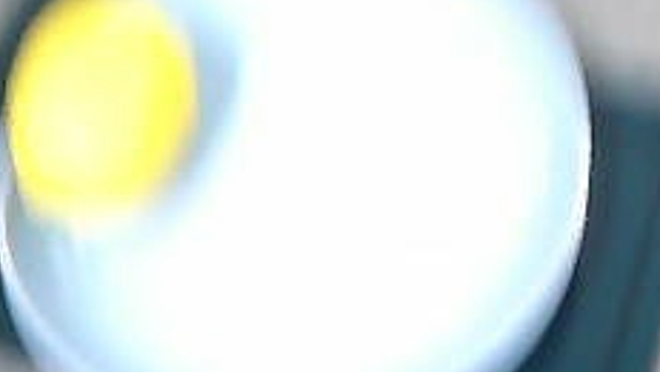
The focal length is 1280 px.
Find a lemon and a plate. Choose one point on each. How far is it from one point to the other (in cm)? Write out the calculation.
Lemon: at (104, 104), depth ≈ 40.9 cm
Plate: at (330, 218), depth ≈ 44.1 cm
Gap across the image ≈ 7.8 cm
Depth gap = 44.1 − 40.9 = 3.2 cm
Total distance = √(gap across the image² + depth gap²) = √(7.8² + 3.2²) = 8.4 cm
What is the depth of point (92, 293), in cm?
43.5
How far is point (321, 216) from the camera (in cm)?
44.2
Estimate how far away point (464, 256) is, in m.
0.428
